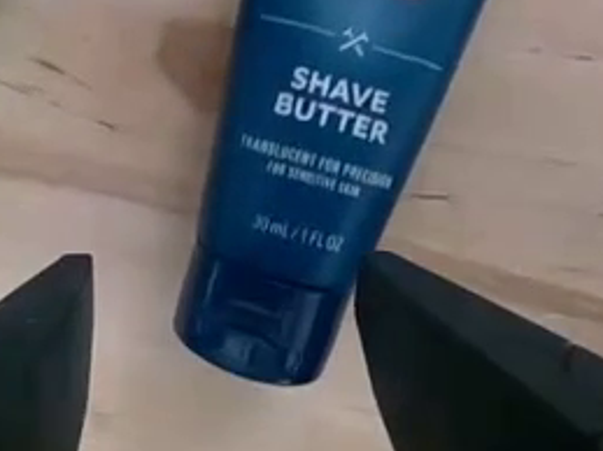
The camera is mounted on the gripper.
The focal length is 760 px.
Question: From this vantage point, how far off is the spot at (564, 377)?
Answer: I'd estimate 74 millimetres.

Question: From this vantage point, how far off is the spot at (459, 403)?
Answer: I'd estimate 84 millimetres.

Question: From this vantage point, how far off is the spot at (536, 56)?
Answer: I'd estimate 137 millimetres.

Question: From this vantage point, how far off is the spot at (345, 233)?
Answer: I'd estimate 122 millimetres.

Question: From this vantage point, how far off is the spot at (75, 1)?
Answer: I'd estimate 131 millimetres.

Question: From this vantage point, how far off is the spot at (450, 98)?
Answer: I'd estimate 140 millimetres.

